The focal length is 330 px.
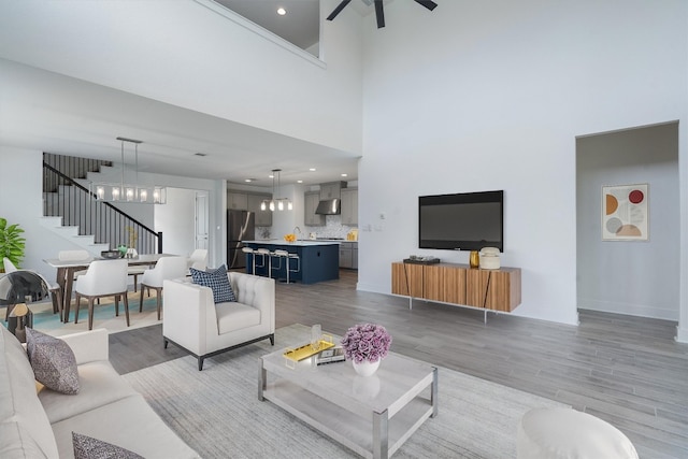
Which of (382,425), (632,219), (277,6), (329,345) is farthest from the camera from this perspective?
(277,6)

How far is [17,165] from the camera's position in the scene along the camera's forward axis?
579 cm

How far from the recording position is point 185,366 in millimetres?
3049

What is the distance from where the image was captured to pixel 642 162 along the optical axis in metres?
4.66

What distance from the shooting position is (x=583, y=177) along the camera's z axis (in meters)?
5.14

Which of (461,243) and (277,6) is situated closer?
(461,243)

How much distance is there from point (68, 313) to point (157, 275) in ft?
3.67

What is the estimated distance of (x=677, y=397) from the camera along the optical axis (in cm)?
251

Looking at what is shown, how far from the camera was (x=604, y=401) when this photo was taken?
2449 millimetres

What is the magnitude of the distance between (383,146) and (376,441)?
5.27 m

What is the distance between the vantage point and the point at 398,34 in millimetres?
6043

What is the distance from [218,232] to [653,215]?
30.8 feet

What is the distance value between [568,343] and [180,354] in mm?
4155

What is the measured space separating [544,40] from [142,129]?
571cm

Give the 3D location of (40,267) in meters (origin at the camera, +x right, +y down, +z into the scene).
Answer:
(-5.56, 0.69, 6.04)

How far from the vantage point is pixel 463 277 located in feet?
15.1

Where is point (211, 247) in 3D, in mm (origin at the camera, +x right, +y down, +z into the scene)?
(-3855, 531, 9578)

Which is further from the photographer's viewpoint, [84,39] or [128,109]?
[128,109]

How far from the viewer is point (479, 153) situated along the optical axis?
16.6ft

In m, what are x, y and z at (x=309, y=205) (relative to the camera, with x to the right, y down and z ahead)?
(-1.17, -0.79, 11.05)

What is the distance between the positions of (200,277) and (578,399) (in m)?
3.45

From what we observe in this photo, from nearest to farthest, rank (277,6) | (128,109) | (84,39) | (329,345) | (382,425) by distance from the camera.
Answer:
(382,425) < (329,345) < (84,39) < (128,109) < (277,6)

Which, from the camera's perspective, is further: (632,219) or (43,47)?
(632,219)
